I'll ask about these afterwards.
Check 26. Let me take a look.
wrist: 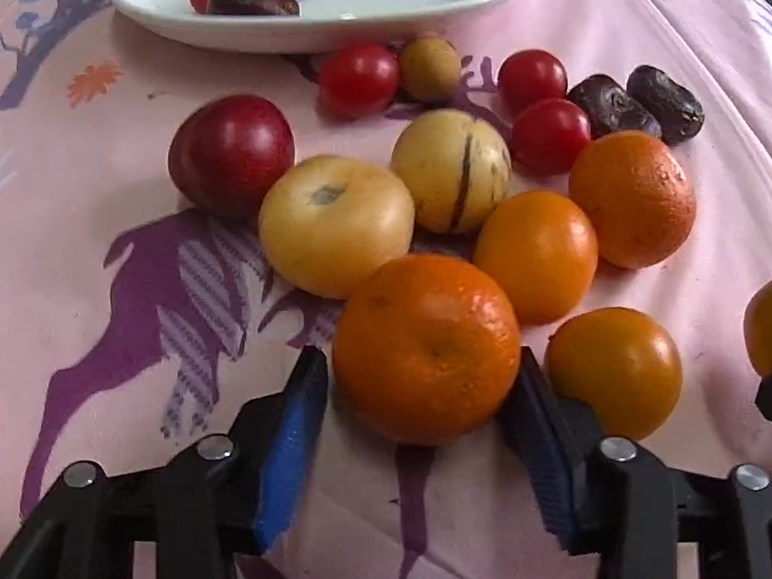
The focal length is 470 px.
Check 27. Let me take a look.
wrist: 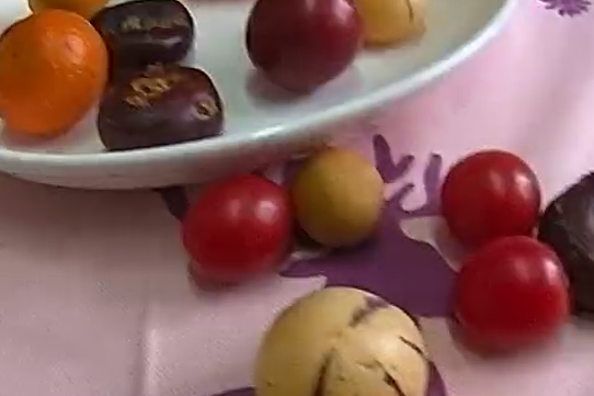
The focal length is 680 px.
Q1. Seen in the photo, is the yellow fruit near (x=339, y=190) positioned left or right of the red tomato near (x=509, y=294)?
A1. Left.

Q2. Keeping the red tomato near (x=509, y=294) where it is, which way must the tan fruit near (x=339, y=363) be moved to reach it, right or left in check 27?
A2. Right.

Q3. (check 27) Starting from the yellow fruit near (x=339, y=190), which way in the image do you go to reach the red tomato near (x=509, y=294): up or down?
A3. Down.

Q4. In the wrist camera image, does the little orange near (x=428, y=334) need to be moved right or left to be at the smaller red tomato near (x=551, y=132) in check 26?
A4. Right.

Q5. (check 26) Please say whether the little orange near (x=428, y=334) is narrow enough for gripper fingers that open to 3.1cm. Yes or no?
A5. No.

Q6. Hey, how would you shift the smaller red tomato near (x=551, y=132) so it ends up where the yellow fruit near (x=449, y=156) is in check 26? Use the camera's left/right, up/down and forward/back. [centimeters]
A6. Left by 3.9cm / down by 1.4cm / back by 2.6cm.

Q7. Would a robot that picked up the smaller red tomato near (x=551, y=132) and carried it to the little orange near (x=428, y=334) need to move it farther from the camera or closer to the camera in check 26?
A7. Closer.

